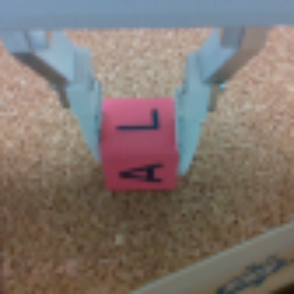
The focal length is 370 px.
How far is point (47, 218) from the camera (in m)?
0.181
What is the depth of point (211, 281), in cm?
21.8
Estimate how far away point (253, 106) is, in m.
0.219
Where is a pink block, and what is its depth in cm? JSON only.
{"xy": [138, 152], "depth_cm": 16.7}
